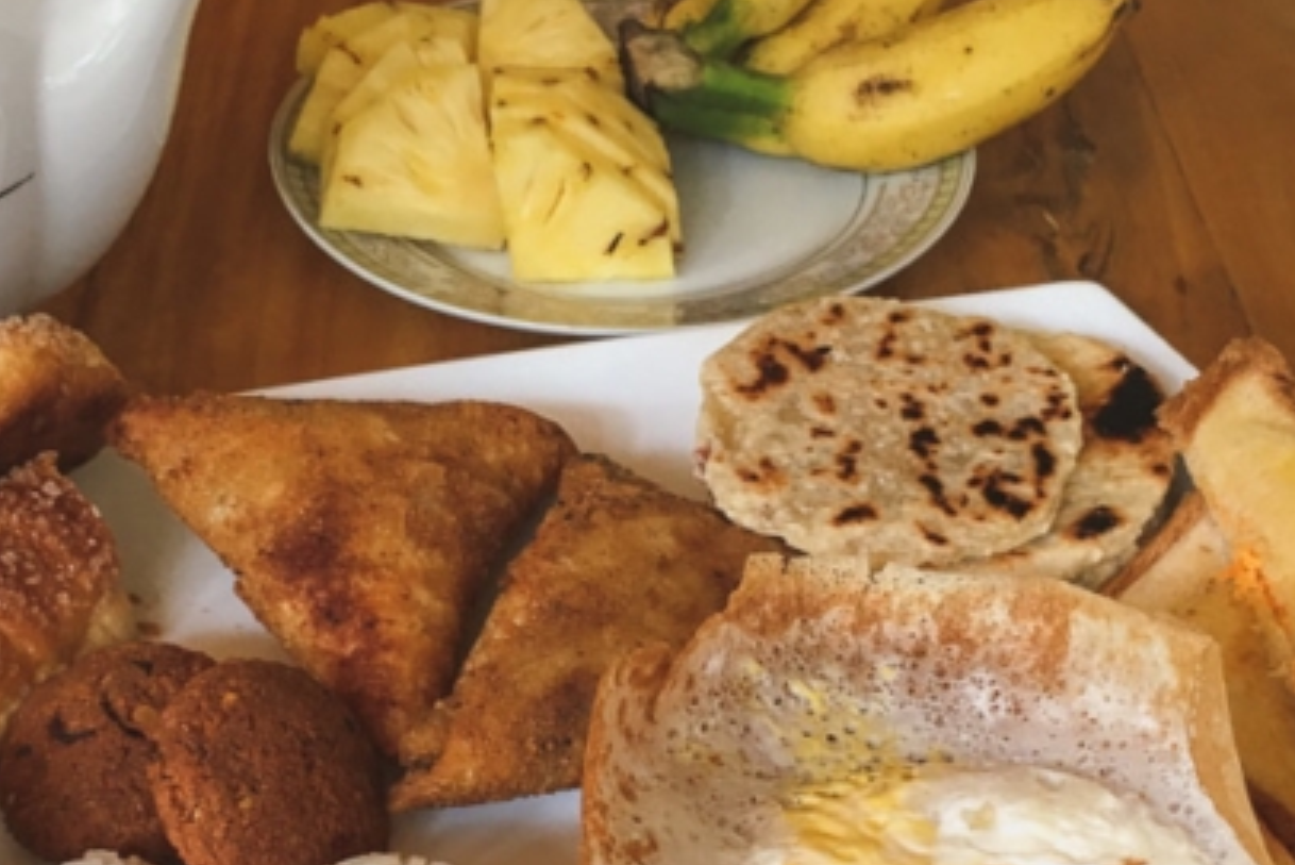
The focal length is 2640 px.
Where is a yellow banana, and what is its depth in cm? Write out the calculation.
Position in the image: (891, 81)
Edge pixels: (655, 113), (1108, 43)
Size in pixels = √((1108 - 655)² + (113 - 43)²) = 458 px
Actual size ≈ 10.3 cm
Depth = focal length · actual size / size in pixels = 2640 · 10.3 / 458 = 59.4 cm
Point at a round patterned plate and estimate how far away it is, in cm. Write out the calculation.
Position in the image: (719, 221)
Edge pixels: (317, 240), (968, 202)
Size in pixels = √((968 - 317)² + (240 - 202)²) = 652 px
Actual size ≈ 14.5 cm
Depth = focal length · actual size / size in pixels = 2640 · 14.5 / 652 = 58.7 cm
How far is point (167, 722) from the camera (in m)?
0.438
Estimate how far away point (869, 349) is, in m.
0.533
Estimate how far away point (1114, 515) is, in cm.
50.2
